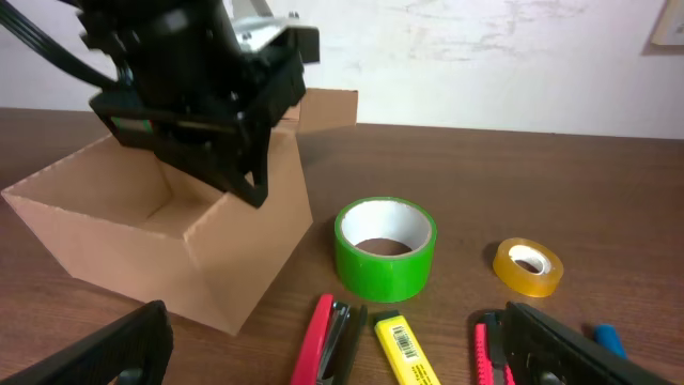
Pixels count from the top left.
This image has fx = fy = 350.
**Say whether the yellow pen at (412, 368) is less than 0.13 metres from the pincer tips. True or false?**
False.

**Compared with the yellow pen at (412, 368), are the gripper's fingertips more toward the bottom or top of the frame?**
Top.

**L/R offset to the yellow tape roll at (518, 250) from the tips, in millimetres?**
168 millimetres right.

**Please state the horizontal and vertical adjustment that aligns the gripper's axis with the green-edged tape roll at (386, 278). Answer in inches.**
1.5 inches right, then 4.3 inches down.

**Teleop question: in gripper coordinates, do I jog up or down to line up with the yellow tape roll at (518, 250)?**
Down.

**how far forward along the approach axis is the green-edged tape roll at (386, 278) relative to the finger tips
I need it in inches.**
6.1 inches.

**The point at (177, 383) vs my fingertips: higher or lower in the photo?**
Lower.

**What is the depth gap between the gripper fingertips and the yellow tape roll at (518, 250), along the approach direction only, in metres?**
0.202 metres.

